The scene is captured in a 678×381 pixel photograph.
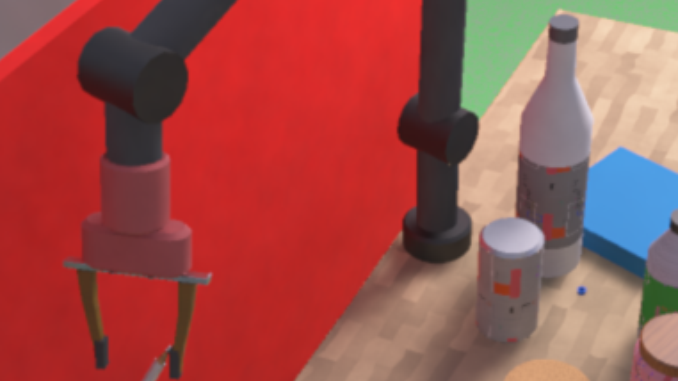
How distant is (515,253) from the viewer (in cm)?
134.3

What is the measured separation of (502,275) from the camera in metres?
1.357

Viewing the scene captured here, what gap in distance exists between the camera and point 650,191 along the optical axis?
1572mm

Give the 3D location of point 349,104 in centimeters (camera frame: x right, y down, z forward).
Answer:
(1.4, -11.1, 175.7)

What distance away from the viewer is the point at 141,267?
3.760ft

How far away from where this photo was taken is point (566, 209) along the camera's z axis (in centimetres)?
144.4

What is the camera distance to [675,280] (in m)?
1.331

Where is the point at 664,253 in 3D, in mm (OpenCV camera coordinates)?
(323, 63, 1333)

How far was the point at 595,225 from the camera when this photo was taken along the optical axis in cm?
152.5

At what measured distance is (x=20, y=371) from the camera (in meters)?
1.209

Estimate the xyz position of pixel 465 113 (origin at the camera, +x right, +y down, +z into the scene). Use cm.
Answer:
(13.3, -8.1, 142.7)

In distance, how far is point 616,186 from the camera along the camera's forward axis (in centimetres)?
158.3
